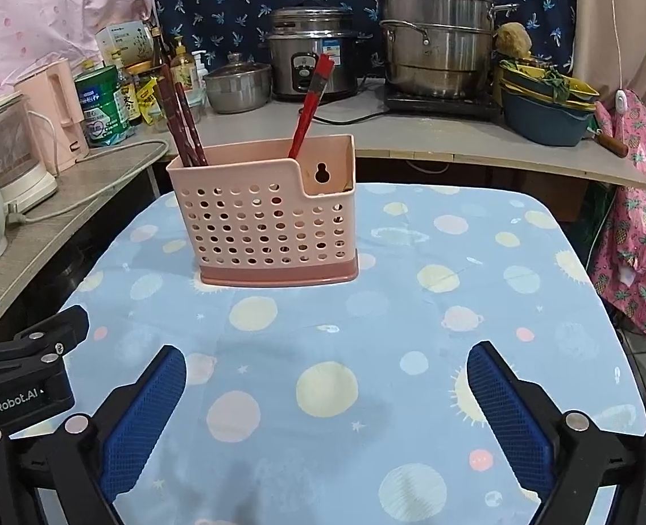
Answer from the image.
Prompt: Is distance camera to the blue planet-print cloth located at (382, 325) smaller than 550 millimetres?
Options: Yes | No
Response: Yes

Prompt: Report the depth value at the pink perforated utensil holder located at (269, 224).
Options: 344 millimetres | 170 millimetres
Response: 344 millimetres

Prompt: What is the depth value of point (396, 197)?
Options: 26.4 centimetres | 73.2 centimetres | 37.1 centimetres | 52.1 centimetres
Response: 52.1 centimetres

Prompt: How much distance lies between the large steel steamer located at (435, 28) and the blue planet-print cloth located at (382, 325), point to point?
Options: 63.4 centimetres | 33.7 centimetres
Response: 63.4 centimetres

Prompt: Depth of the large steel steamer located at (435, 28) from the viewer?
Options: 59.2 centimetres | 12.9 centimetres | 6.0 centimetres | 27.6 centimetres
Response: 59.2 centimetres

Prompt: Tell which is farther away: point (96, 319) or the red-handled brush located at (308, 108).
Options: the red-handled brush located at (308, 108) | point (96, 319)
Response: point (96, 319)

